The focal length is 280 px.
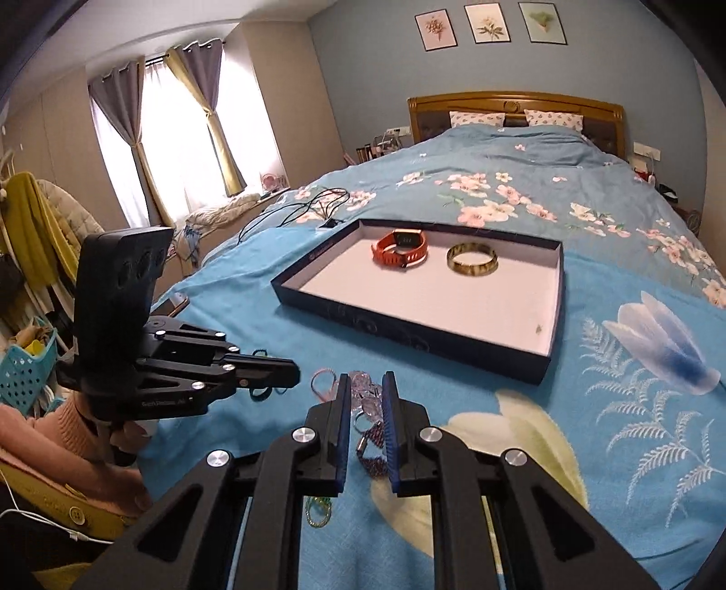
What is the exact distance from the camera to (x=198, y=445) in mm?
193

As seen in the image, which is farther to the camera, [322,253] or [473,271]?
[322,253]

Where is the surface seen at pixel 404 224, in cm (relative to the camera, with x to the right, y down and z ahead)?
(5.8, -12.8, 38.0)

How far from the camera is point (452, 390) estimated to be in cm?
19.2

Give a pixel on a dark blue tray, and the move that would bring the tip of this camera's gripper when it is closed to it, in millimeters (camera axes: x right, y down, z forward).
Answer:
(408,336), offset (35, -19, 97)

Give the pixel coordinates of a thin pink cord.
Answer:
(320, 386)

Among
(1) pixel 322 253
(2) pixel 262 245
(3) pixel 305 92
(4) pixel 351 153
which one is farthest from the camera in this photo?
(4) pixel 351 153

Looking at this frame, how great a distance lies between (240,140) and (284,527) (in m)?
2.917

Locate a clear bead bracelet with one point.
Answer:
[367,395]

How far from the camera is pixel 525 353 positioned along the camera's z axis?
0.163 metres

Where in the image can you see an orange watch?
(402, 247)

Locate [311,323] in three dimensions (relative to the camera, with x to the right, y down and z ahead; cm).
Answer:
(-5.6, 1.0, 29.3)

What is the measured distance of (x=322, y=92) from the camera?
7.367ft

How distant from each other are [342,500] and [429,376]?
4.41 inches

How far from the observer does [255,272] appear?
41.1 cm

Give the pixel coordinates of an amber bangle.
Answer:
(472, 259)

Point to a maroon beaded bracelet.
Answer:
[372, 446]

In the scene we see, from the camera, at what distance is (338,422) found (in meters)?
0.087

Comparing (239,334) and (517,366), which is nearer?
(517,366)

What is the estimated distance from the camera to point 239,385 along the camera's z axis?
161mm

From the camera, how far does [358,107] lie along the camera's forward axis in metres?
2.261

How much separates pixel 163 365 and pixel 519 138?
2.004 meters

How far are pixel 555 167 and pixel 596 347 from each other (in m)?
1.254
